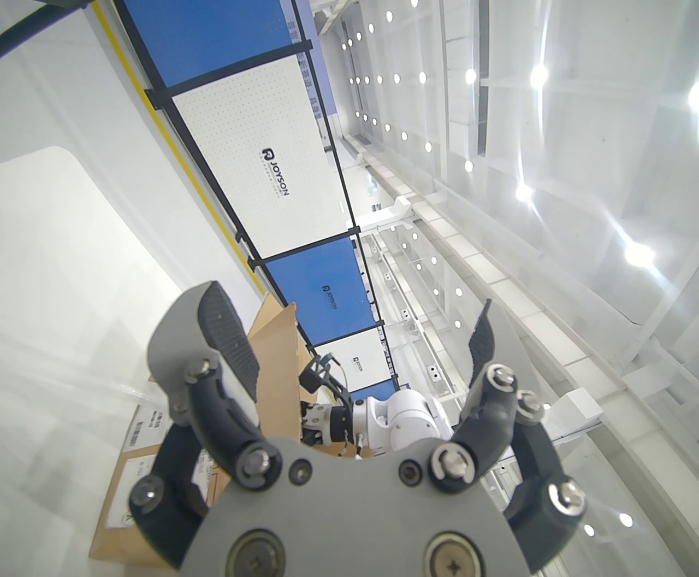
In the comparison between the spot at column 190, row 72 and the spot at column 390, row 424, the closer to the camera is the spot at column 390, row 424.
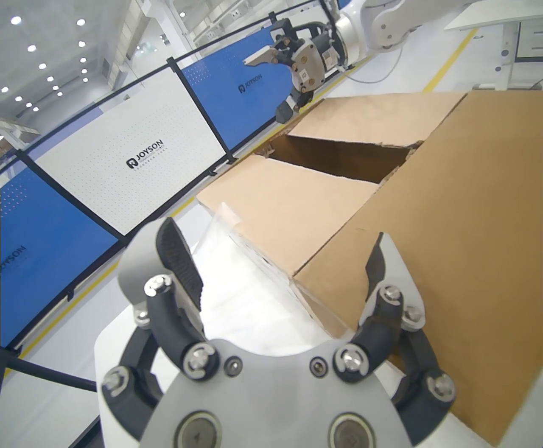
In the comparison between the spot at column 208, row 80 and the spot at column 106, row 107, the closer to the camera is the spot at column 106, row 107.
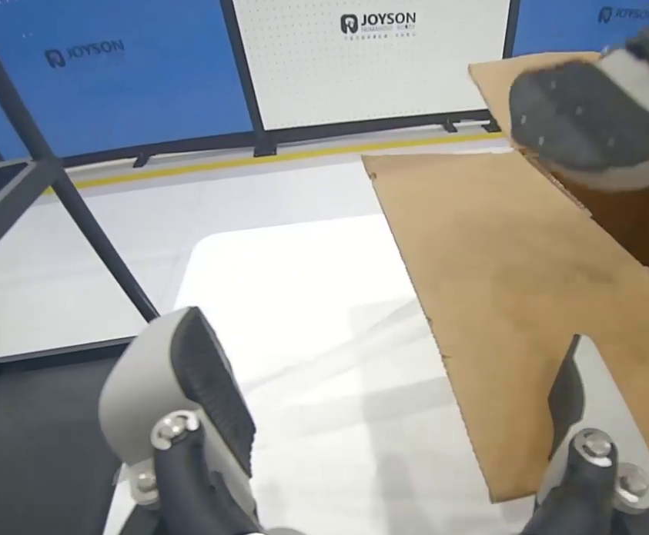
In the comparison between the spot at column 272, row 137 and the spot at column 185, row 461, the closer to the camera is the spot at column 185, row 461.
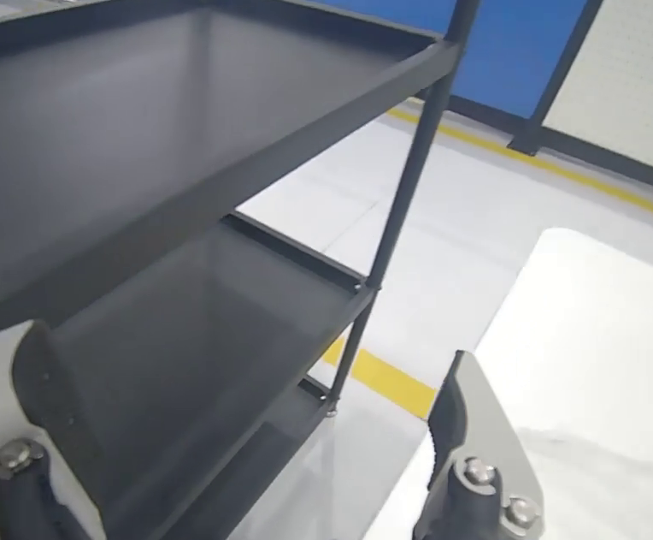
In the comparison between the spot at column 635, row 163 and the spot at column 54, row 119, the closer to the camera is the spot at column 54, row 119.
